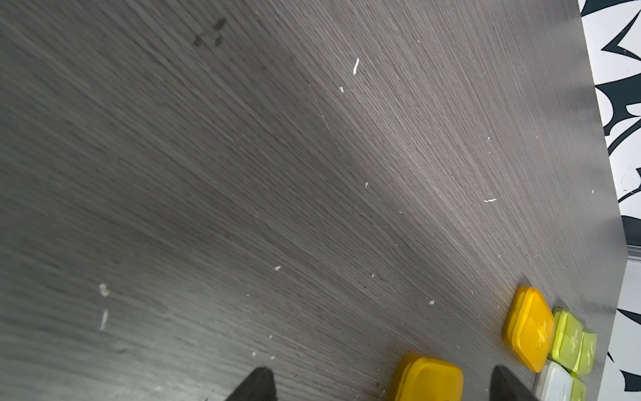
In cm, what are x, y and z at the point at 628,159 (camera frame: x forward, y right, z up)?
(53.2, 63.7, 8.1)

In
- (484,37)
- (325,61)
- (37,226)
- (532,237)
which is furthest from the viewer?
(532,237)

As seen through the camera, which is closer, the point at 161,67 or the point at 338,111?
the point at 161,67

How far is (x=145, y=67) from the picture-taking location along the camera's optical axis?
0.441 feet

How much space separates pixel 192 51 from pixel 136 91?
28 mm

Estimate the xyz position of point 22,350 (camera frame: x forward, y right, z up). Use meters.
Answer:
(0.118, -0.096, -0.047)

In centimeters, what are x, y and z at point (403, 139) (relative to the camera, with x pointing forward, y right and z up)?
(21.0, 6.0, 4.0)

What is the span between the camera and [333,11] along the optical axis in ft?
0.584

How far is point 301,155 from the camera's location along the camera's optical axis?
17.0 cm

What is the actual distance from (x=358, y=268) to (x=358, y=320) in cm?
3.2

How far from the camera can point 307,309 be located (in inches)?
6.82

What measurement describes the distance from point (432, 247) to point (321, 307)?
0.347 ft

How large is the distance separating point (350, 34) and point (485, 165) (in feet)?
0.566

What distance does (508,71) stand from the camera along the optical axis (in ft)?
0.940

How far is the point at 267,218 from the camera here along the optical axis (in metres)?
0.160

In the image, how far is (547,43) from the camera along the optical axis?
336 millimetres

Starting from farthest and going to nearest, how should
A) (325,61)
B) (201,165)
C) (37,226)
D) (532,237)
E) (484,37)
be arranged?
(532,237)
(484,37)
(325,61)
(201,165)
(37,226)

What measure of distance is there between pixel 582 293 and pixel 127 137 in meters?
0.654

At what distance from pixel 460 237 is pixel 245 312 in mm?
187

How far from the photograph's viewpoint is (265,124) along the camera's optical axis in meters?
0.159

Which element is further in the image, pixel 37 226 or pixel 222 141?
pixel 222 141

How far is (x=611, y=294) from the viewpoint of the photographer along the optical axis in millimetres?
595

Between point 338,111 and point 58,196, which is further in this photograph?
point 338,111
